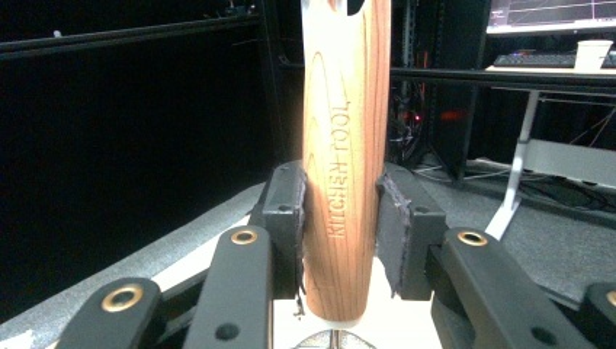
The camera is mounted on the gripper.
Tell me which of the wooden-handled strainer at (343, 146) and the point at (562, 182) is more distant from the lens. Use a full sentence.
Between the wooden-handled strainer at (343, 146) and the point at (562, 182), the greater distance from the camera belongs to the point at (562, 182).
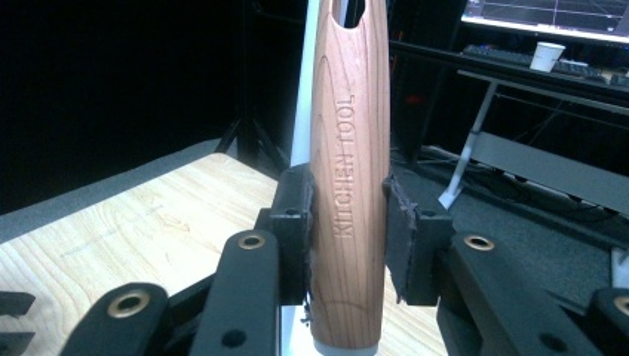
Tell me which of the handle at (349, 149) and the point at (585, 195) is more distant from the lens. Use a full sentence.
Between the handle at (349, 149) and the point at (585, 195), the greater distance from the camera belongs to the point at (585, 195).
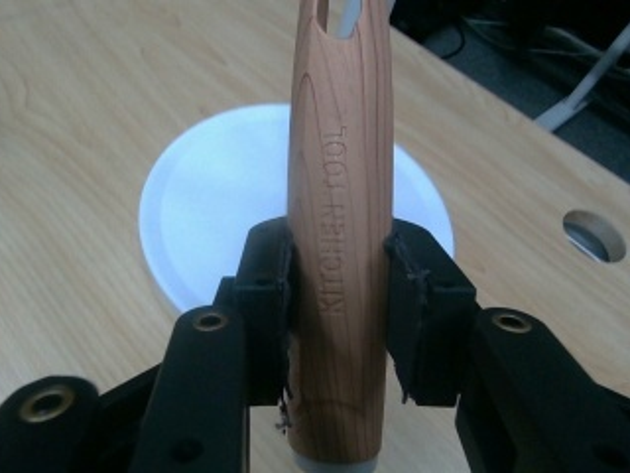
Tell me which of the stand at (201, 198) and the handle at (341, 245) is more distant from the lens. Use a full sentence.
Between the stand at (201, 198) and the handle at (341, 245), the greater distance from the camera belongs to the stand.
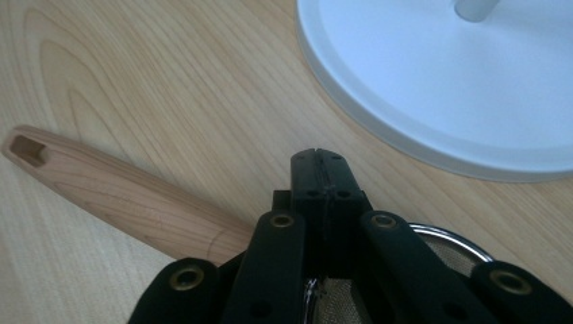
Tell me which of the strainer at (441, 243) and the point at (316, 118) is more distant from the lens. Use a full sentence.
Between the strainer at (441, 243) and the point at (316, 118), the greater distance from the camera belongs to the point at (316, 118).
